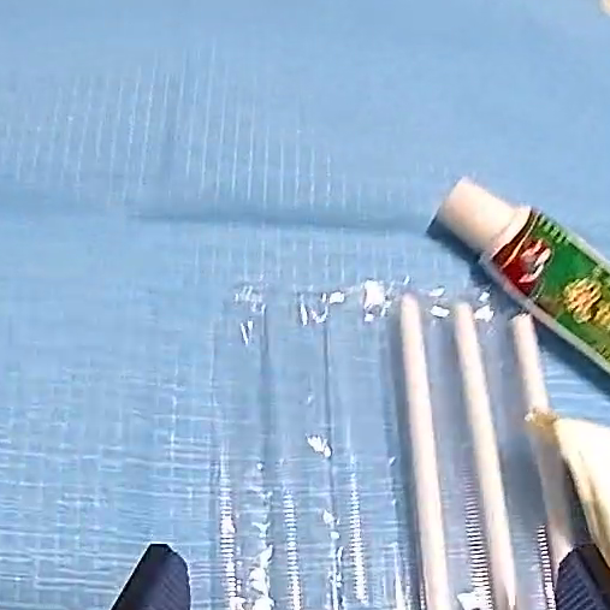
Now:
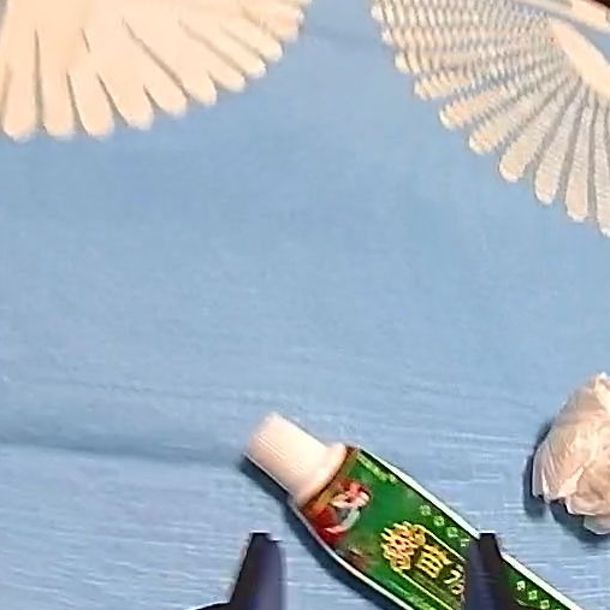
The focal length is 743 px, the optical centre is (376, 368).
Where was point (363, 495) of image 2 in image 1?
[546, 252]
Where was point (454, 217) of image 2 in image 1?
[572, 39]
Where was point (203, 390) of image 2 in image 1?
[384, 169]
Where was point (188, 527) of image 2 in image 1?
[389, 286]
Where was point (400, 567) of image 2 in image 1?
[581, 318]
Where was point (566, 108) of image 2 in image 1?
out of view
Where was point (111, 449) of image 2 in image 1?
[306, 220]
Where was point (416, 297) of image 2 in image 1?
[554, 101]
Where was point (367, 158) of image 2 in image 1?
out of view
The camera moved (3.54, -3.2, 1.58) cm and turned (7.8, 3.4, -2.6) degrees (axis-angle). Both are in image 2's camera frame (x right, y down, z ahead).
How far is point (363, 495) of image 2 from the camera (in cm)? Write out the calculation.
In image 1: (546, 252)
Lens distortion: small
Without the rotation = (546, 252) rotated by (-7.8, -3.4, 2.6) degrees = (501, 361)
Shift in x = 501 − 363 = 138 px
Pixels from centre = 501 − 376 = 125 px
Depth = (focal length × move right − pixels from centre × move ahead) ÷ shift = (743 × 3.54 − 125 × 1.58) ÷ 138 = (2630.22 − 197.5) ÷ 138 = 2432.72 ÷ 138 = 17.6 cm
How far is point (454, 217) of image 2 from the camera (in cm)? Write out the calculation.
In image 1: (572, 39)
Lens distortion: too large to triangulate
Depth by eye ≈ 25.4 cm
